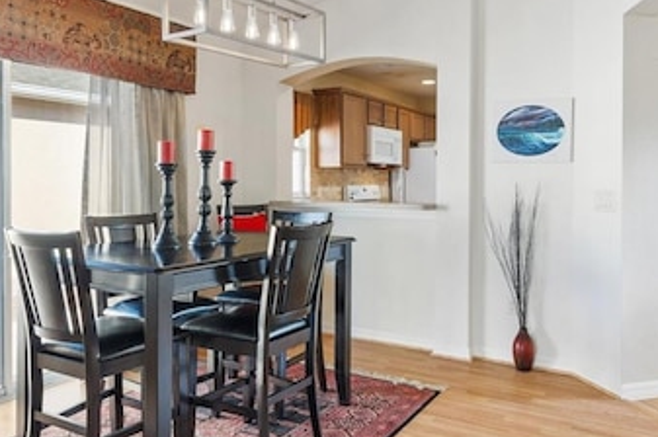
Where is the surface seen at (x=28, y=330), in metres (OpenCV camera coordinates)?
(-1.16, 0.43, 2.21)

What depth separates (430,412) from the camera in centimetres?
302

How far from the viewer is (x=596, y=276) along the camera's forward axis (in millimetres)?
3351

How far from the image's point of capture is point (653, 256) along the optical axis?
126 inches

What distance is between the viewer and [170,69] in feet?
12.9

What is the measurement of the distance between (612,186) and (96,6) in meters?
3.28

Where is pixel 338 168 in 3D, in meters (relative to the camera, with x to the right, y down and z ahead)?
(0.12, -0.58, 6.30)

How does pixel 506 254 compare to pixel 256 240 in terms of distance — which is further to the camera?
pixel 506 254

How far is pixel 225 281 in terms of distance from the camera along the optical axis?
2.37 metres

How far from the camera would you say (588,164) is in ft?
11.2

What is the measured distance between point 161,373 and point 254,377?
709 mm

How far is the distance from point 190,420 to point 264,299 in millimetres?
628

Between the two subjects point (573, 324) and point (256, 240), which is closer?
point (256, 240)

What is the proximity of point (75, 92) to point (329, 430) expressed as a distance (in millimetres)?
2561

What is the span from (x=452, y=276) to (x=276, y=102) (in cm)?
207

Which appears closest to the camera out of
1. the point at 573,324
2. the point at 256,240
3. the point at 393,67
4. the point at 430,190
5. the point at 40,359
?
the point at 40,359

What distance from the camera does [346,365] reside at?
311cm

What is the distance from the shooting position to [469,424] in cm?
287

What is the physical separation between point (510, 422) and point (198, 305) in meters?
1.75

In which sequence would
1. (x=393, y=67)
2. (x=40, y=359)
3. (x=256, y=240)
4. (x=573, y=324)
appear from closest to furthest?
(x=40, y=359)
(x=256, y=240)
(x=573, y=324)
(x=393, y=67)

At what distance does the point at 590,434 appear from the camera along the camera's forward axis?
2760 millimetres

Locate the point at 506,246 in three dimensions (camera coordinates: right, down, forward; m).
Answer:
(1.22, 0.19, 3.79)

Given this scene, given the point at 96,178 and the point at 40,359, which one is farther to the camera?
the point at 96,178
